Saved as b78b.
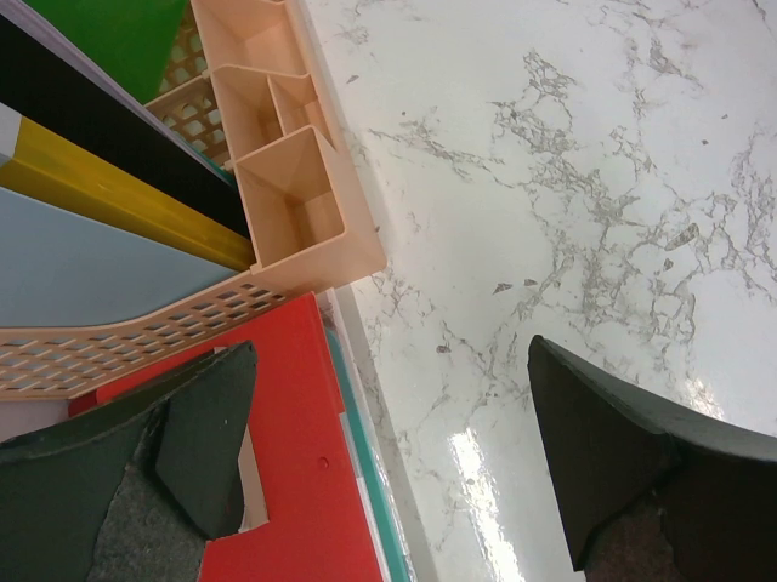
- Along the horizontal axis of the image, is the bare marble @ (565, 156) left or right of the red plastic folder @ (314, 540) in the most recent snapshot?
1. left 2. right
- 2
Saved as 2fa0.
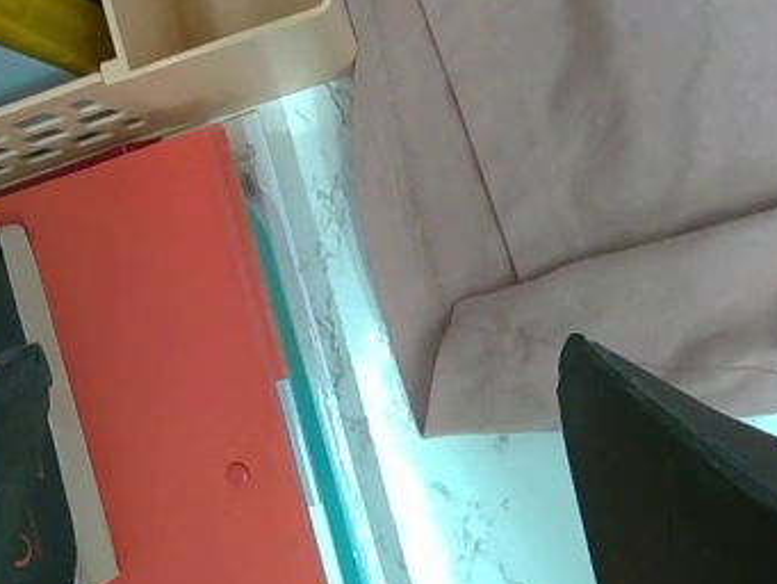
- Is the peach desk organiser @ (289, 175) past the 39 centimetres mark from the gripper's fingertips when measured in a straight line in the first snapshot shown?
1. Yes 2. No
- 2
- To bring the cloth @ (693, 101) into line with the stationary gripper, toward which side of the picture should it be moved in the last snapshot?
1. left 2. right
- 1
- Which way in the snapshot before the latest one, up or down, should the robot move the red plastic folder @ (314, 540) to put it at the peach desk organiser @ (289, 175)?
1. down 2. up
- 2
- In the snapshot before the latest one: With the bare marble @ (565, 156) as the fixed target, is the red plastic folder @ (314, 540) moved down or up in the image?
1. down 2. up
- 2
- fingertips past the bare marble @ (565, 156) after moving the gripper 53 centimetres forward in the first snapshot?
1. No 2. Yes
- 2
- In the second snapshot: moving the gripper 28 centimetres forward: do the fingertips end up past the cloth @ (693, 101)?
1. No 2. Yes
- 2
